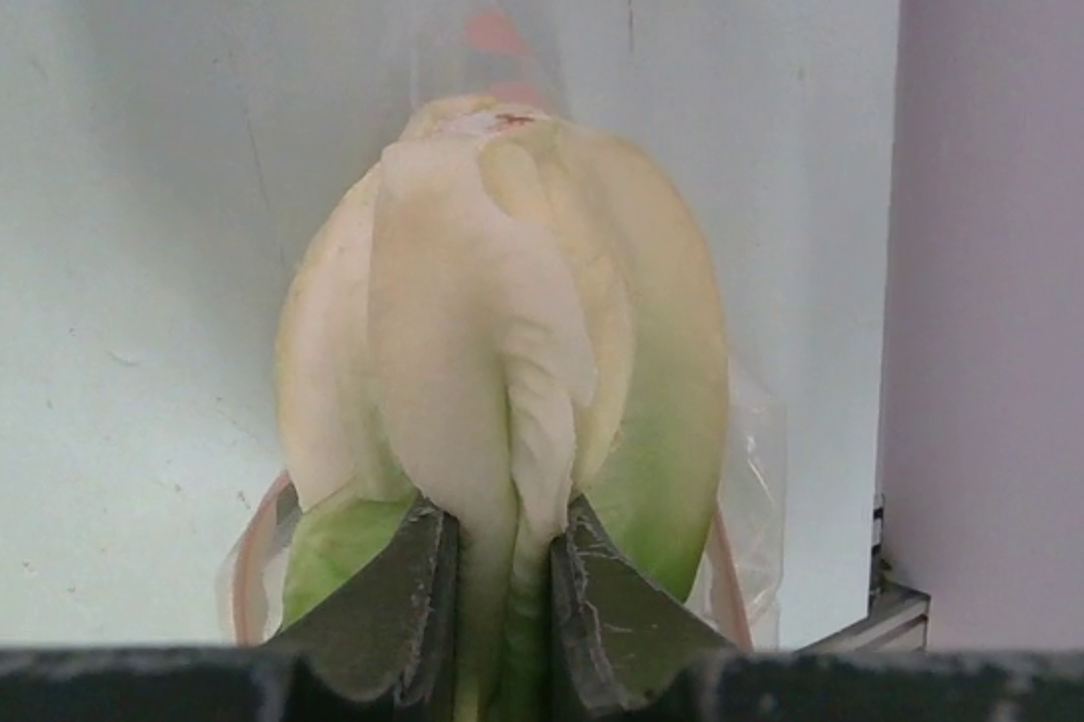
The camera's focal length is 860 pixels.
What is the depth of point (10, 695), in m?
0.033
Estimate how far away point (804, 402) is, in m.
0.555
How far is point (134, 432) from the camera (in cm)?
31.2
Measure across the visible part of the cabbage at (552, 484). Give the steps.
Real size ≈ 7.7 cm
Edge pixels: (295, 484), (717, 484)
Size in the image = 717 − 295 = 422 px
